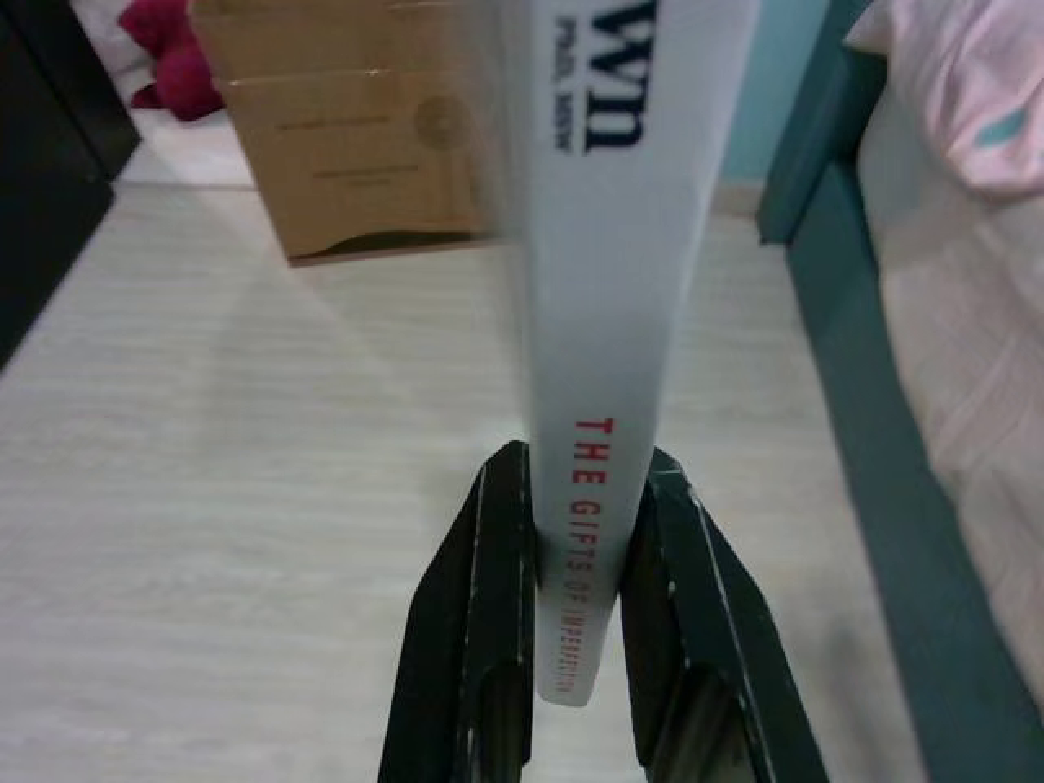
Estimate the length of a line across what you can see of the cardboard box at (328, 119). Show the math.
Real size ~ 30.5 cm
Endpoints: (237, 133), (461, 101)
Size in the image = sqrt((461 - 237)**2 + (133 - 101)**2) = 226 px
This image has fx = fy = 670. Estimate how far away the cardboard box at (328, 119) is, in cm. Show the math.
Distance = focal length * real size / size in the image = 670 * 30.5 / 226 = 90.4 cm
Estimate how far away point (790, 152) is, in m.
1.070
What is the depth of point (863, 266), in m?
0.872
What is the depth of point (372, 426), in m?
0.903
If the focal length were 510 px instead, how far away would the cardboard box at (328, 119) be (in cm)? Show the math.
Distance = focal length * real size / size in the image = 510 * 30.5 / 226 = 68.8 cm
